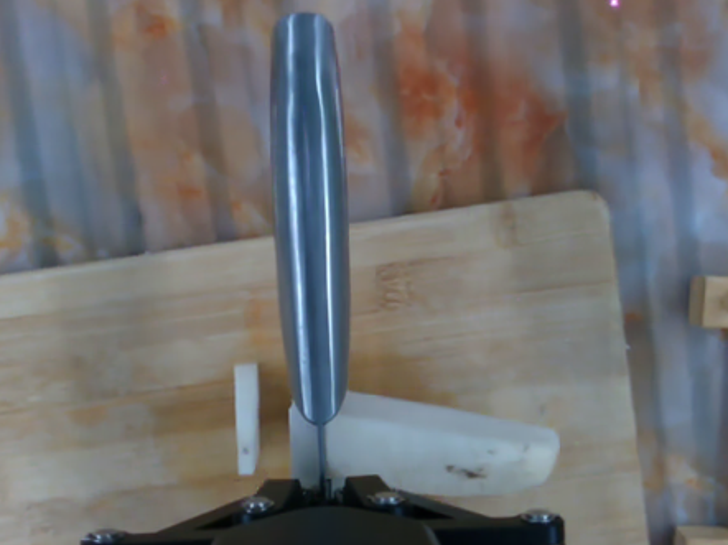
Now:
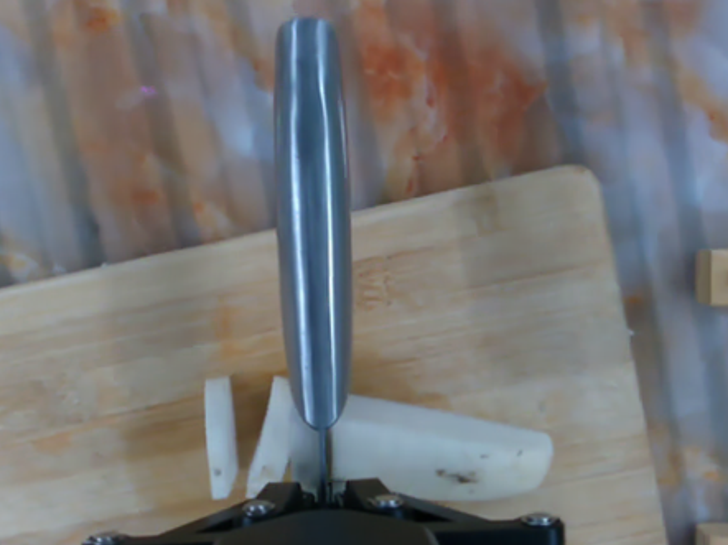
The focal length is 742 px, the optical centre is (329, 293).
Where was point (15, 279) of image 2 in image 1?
[61, 259]
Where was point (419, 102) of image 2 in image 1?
[448, 123]
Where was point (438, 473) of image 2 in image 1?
[448, 468]
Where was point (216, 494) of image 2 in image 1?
[242, 471]
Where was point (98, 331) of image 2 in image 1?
[138, 314]
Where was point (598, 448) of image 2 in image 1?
[592, 451]
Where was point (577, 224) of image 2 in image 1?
[586, 245]
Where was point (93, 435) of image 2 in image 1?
[126, 410]
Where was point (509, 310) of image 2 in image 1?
[519, 319]
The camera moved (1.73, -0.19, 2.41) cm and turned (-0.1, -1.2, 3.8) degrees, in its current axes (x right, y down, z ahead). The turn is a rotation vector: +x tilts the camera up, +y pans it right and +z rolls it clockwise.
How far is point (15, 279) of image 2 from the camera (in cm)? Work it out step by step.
Match in image 1: (61, 259)
Lens distortion: small
With the camera's turn undone = (61, 259) rotated by (0.1, 1.2, -3.8) degrees = (77, 275)
Disparity in x = 77 − 15 = 62 px
Pixels from centre = 77 − 329 = -252 px
Depth = (focal length × move right − pixels from centre × move ahead) ÷ disparity = (742 × 1.73 − (-252) × 2.41) ÷ 62 = (1283.66 − (-607.32)) ÷ 62 = 1890.98 ÷ 62 = 30.5 cm
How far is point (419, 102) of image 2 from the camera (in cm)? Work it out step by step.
Match in image 1: (448, 123)
Lens distortion: small
With the camera's turn undone = (448, 123) rotated by (0.1, 1.2, -3.8) degrees = (452, 113)
Disparity in x = 452 − 419 = 33 px
Pixels from centre = 452 − 329 = 123 px
Depth = (focal length × move right − pixels from centre × move ahead) ÷ disparity = (742 × 1.73 − 123 × 2.41) ÷ 33 = (1283.66 − 296.43) ÷ 33 = 987.23 ÷ 33 = 29.9 cm
